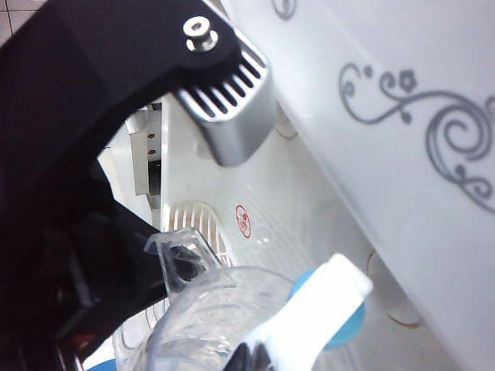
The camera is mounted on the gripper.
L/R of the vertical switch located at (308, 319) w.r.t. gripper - right
